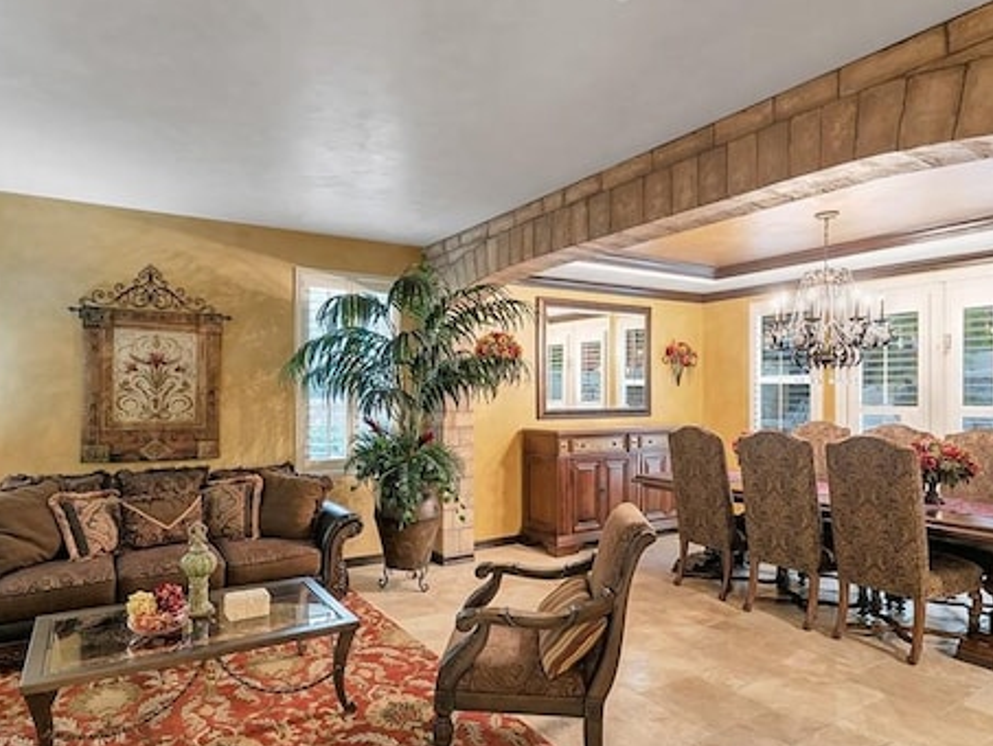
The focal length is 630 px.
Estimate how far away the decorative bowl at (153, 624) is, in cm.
247.2
